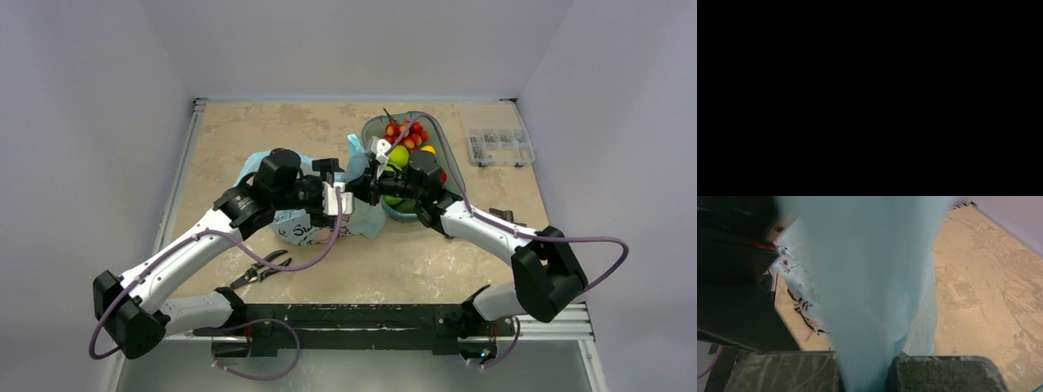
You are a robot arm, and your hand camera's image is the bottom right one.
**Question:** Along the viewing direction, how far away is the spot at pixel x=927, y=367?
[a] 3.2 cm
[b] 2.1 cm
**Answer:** [a] 3.2 cm

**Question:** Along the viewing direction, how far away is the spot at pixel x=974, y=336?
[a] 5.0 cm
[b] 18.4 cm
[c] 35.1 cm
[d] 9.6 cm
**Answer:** [c] 35.1 cm

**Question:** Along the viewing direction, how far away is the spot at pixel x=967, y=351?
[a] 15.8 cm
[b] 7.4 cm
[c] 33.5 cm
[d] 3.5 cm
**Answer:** [c] 33.5 cm

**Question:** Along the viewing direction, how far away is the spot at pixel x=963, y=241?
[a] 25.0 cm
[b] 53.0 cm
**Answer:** [b] 53.0 cm

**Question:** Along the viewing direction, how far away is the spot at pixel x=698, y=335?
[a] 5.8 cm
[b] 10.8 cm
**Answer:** [b] 10.8 cm

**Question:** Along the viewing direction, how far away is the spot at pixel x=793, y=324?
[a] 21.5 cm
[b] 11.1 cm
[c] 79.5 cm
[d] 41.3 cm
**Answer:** [d] 41.3 cm

